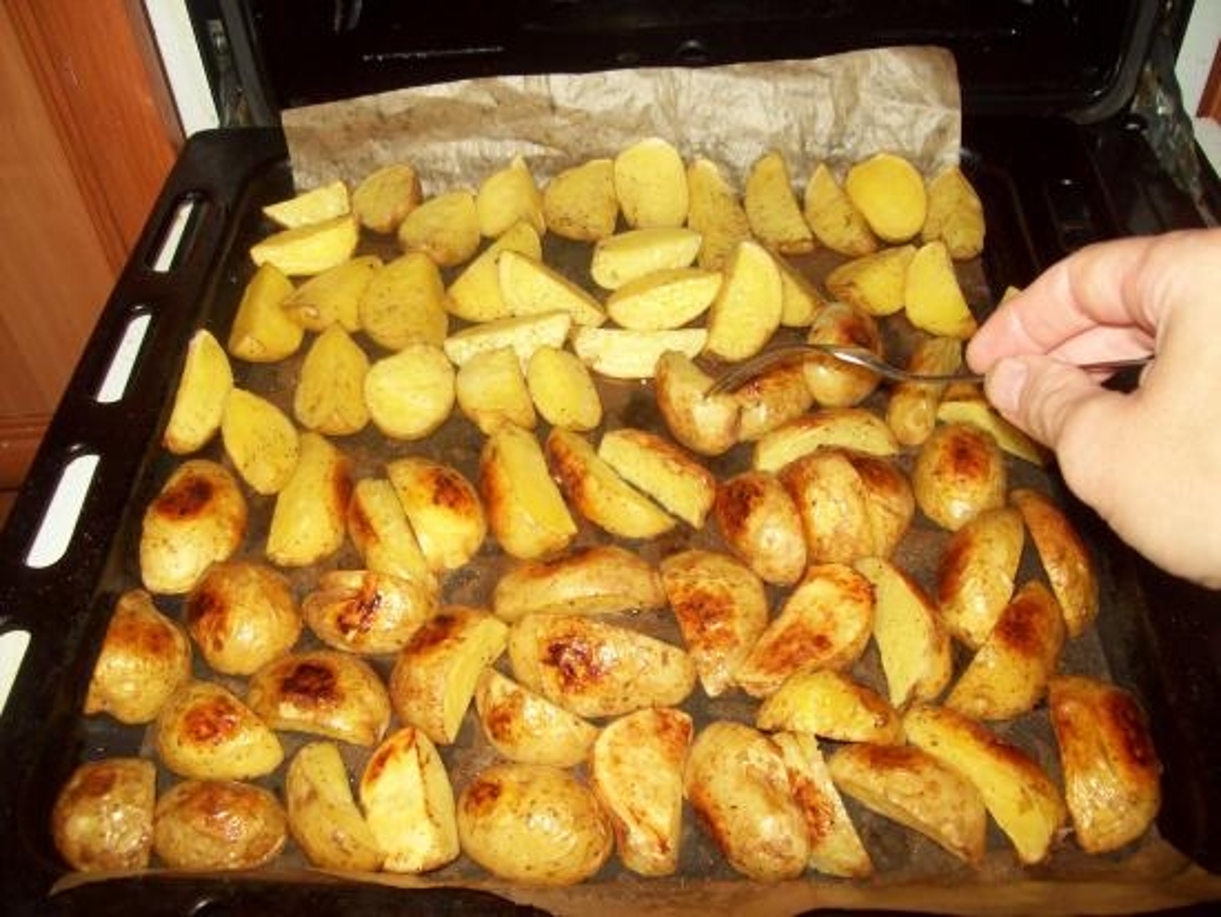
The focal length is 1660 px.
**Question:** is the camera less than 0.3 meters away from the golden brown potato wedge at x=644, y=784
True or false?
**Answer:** false

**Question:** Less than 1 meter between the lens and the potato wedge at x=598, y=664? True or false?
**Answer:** true

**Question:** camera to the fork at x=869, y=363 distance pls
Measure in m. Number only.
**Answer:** 0.662

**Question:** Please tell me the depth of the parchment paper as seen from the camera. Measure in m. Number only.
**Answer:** 0.798

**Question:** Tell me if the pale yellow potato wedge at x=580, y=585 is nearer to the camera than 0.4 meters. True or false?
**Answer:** false

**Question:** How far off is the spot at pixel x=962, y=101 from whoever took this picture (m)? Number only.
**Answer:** 0.792

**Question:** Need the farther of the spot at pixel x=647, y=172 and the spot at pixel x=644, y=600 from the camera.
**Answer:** spot at pixel x=647, y=172

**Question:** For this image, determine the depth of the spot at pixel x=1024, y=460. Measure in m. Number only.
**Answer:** 0.711

